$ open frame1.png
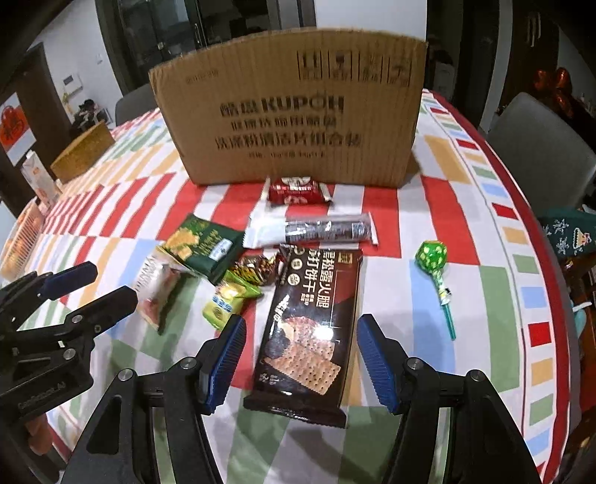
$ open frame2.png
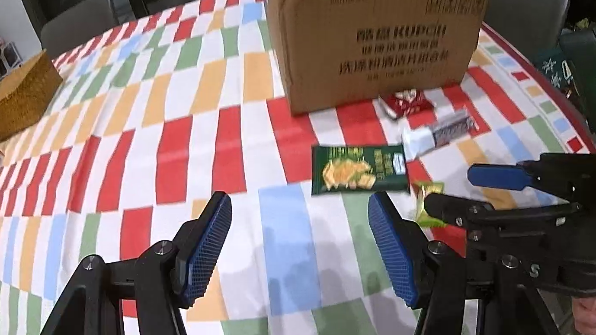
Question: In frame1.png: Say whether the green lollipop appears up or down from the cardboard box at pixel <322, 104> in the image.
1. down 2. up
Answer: 1

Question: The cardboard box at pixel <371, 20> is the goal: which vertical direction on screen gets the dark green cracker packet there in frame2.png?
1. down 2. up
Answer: 2

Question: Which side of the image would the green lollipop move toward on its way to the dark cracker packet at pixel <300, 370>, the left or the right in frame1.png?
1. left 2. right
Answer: 1

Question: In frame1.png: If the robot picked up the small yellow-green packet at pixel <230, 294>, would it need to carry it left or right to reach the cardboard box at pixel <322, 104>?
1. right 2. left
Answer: 1

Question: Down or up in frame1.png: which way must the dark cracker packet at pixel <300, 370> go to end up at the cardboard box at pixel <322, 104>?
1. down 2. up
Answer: 2

